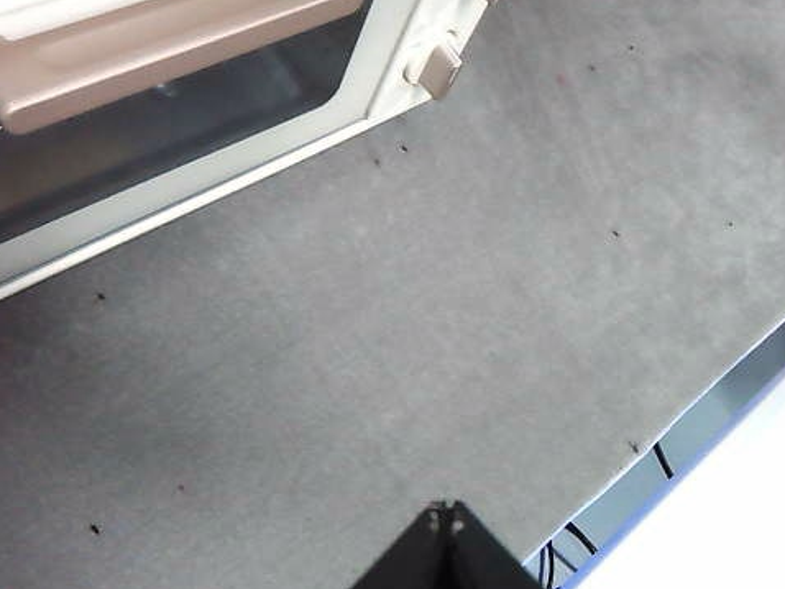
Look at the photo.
<question>How much farther forward along the gripper's pointing direction is the beige handle than the fingertips?</question>
<answer>13 cm.</answer>
<question>how much up/down does the arm need to go, in the gripper's frame, to face the beige handle straight on</question>
<answer>8 cm up.</answer>
<question>How far across, left or right, is the beige handle from the jaws?</question>
<answer>12 cm to the left.</answer>
